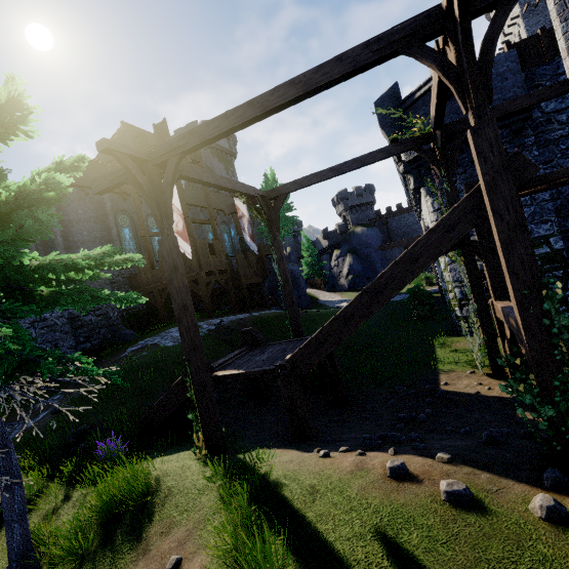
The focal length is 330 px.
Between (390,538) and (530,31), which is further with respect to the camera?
(530,31)

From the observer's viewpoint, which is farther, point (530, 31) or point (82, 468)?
point (530, 31)

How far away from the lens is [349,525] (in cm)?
411

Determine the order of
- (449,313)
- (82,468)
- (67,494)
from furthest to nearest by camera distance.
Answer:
(449,313), (82,468), (67,494)

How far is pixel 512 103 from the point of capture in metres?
8.98

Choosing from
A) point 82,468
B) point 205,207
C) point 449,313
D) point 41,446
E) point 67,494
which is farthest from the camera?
point 205,207

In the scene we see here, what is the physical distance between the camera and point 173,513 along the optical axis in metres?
5.51

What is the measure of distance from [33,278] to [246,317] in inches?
573

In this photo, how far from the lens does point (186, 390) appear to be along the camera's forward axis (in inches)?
349

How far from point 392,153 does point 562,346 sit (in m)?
7.79

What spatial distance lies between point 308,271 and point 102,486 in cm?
5309

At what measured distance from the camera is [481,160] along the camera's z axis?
4.63m

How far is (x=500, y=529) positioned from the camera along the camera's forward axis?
381cm

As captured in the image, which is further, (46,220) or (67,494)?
(67,494)

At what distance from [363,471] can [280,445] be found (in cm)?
274

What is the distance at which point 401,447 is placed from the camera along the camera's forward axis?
5996 mm

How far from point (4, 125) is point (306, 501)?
24.3 feet

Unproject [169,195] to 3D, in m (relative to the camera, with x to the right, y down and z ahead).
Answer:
(-2.45, -1.93, 6.95)

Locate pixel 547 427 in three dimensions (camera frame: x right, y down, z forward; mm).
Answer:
(3747, 2005, 4739)

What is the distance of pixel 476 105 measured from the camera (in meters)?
4.51

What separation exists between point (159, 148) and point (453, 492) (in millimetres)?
7702

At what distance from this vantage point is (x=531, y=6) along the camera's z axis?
41.2m

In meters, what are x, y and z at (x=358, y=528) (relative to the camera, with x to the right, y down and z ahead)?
(0.88, 2.87, 4.04)
